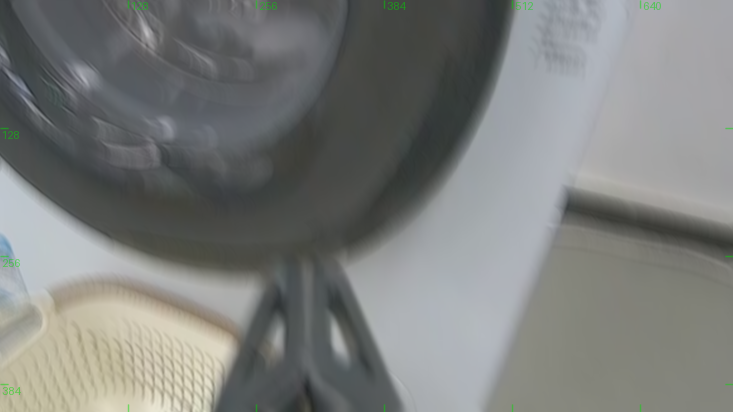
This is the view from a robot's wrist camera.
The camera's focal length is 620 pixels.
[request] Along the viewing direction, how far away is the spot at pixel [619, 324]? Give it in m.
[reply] Approximately 0.860 m.
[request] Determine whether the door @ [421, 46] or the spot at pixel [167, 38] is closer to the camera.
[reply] The door @ [421, 46].
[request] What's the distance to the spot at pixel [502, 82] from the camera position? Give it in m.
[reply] Depth: 0.391 m.
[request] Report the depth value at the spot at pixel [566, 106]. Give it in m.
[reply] About 0.388 m from the camera.
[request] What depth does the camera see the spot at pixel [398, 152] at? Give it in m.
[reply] The depth is 0.385 m.
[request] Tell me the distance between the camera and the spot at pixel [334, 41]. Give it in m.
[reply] I'd estimate 0.417 m.
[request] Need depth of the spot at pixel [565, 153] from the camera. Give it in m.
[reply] The camera is 0.404 m from the spot at pixel [565, 153].
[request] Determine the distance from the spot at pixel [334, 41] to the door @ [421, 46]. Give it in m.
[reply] 0.087 m or so.
